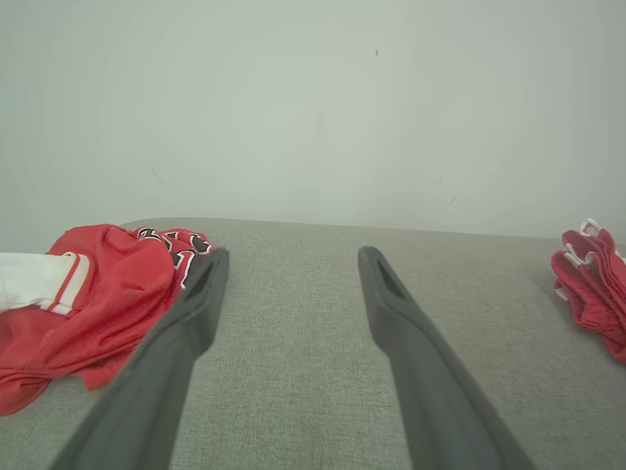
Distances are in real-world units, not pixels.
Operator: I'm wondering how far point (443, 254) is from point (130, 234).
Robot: 14.3 inches
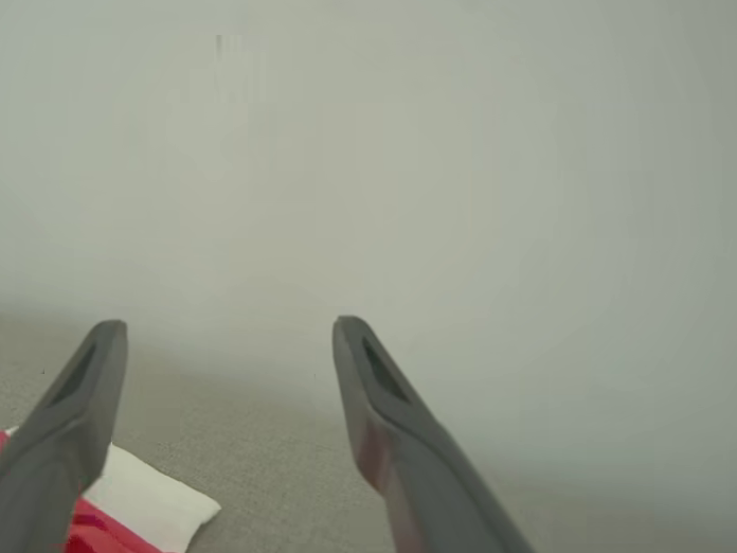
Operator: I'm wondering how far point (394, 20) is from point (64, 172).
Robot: 14.2 inches
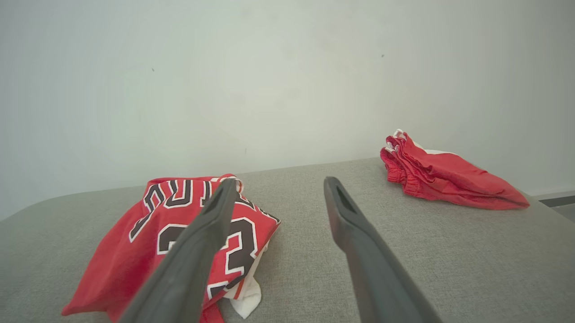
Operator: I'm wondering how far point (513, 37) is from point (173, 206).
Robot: 31.4 inches
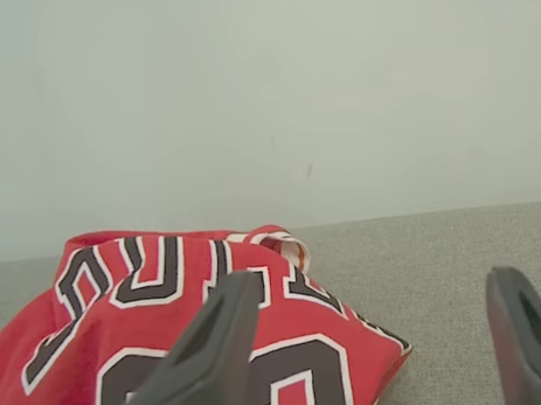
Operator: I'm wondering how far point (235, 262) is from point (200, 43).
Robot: 16.4 inches
